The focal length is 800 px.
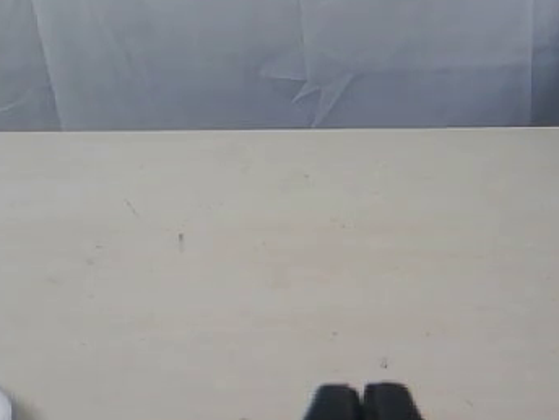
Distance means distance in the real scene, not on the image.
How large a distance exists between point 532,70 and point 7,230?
0.501 metres

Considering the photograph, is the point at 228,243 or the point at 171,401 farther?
the point at 228,243

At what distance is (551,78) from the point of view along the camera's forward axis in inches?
30.49

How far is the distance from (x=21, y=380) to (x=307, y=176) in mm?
269

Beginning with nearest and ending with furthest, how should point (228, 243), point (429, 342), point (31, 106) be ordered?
point (429, 342), point (228, 243), point (31, 106)

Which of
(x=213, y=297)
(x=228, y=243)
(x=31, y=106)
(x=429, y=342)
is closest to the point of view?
(x=429, y=342)

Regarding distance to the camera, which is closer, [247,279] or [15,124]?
[247,279]

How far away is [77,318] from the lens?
1.524 feet

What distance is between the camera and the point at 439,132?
26.75 inches

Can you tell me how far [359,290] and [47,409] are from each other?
0.595 feet

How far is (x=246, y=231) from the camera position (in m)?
0.542

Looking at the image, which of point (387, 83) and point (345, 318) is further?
point (387, 83)

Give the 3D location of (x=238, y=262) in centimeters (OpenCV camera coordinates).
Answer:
(-2.6, 3.3, 50.7)

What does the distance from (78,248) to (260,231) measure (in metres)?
0.116

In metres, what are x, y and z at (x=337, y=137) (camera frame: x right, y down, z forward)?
(0.049, -0.061, 0.676)

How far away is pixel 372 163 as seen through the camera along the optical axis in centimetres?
62.8

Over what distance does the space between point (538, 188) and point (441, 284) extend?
0.155 meters

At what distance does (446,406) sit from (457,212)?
0.656ft

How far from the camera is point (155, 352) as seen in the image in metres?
0.433

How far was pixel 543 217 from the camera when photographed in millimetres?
544

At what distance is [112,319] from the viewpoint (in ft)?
1.514

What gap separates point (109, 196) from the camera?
0.594 meters

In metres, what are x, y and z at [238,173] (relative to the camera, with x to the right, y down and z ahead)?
(-0.031, -0.028, 0.622)
